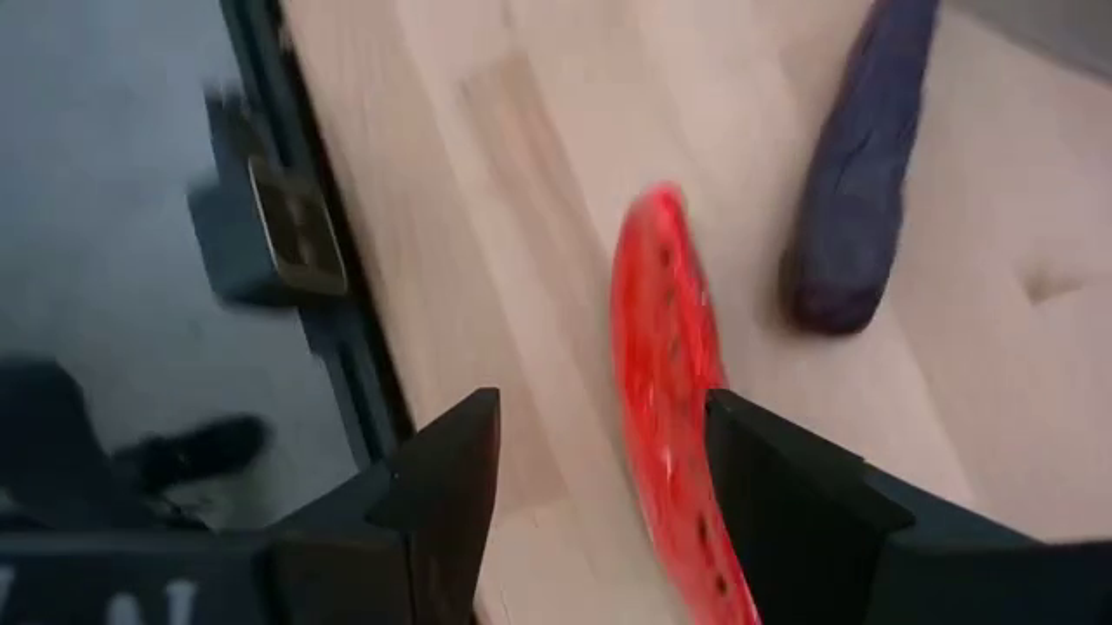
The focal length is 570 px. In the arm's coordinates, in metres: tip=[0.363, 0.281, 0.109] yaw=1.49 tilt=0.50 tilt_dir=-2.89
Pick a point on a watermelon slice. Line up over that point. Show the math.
Watermelon slice: at (666, 391)
Going straight down, the gripper lands at: (629, 395)
Gap right in the picture ≈ 0.012 m
Gap up in the picture ≈ 0.002 m
Picture right, in the arm's axes = (cos(yaw), sin(yaw)) = (cos(1.49), sin(1.49)) = (0.081, 0.997)
Picture up, in the arm's axes = (-sin(yaw), cos(yaw)) = (-0.997, 0.081)
Move = gap right × picture right + gap up × picture up = 0.012 × (0.081, 0.997) + 0.002 × (-0.997, 0.081) = (-0.001, 0.012) m
New position = tip + move = (0.363, 0.281) + (-0.001, 0.012) = (0.362, 0.293) m
Distance to move = √((-0.001)² + 0.012²) = 0.012 m
Already lined up (within 0.02 m)? 0.012 < 0.02, so yes
